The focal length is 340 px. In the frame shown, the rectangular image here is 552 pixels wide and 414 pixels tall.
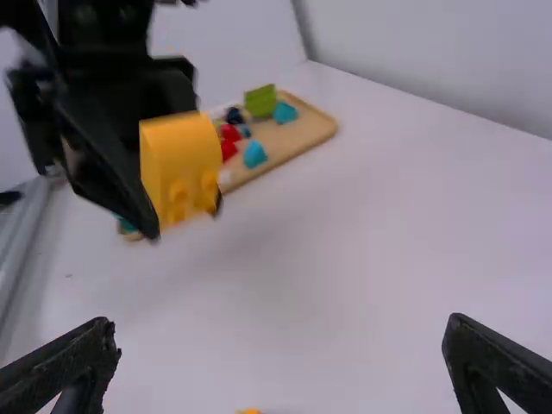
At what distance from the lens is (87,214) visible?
62.1cm

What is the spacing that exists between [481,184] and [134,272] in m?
0.429

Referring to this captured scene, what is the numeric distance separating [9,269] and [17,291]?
3.4 centimetres

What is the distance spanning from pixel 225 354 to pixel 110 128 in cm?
22.6

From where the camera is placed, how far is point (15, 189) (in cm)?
72.1

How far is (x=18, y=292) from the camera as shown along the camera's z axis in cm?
49.3

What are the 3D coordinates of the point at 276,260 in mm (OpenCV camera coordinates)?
(-1, 55, 375)

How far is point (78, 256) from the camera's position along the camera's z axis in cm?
52.3

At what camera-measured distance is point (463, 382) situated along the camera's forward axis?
0.277ft

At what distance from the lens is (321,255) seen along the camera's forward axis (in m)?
0.358

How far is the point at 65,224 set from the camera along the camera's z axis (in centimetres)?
62.2

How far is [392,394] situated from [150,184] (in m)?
0.217

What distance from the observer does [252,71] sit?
773 mm

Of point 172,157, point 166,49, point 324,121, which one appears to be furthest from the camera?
point 166,49

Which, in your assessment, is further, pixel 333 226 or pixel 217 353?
pixel 333 226

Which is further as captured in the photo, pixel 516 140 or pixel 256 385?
pixel 516 140

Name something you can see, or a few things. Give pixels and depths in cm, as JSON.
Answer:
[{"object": "yellow block", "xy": [178, 151], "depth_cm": 14.3}]

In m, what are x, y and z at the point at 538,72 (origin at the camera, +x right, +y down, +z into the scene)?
(0.298, -0.159, 0.382)
